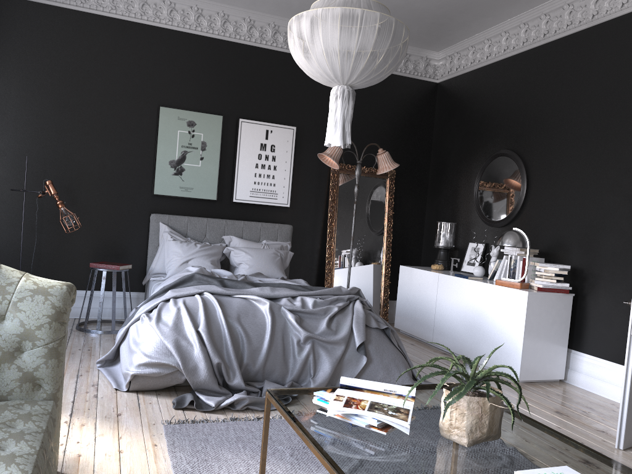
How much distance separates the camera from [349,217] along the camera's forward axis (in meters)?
7.50

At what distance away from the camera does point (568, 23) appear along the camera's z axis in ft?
18.5

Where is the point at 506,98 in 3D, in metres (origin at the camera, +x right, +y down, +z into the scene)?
(2.27, -1.79, 6.53)

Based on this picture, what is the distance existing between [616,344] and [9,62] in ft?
22.4

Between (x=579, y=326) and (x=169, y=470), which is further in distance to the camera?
(x=579, y=326)

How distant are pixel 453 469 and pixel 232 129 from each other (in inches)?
227

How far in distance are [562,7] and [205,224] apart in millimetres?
4635

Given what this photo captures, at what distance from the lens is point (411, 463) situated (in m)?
1.87

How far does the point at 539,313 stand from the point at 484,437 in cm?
345

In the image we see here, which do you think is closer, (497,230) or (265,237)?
(497,230)

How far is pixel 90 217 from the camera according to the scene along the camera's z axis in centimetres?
642

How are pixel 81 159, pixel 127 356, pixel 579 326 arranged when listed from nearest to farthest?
pixel 127 356
pixel 579 326
pixel 81 159

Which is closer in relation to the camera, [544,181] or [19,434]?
[19,434]

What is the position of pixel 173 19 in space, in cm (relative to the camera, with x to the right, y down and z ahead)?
(-170, -273, 654)

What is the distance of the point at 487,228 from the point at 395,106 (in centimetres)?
225

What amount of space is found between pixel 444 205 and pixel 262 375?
430cm

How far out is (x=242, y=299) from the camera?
460 centimetres

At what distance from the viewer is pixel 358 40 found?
317 centimetres

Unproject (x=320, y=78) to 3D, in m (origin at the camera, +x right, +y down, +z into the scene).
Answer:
(0.03, -1.08, 3.48)

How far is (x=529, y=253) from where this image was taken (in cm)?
535

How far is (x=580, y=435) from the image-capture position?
3.92 meters

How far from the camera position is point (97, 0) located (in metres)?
6.22

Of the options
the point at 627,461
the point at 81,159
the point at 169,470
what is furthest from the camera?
the point at 81,159
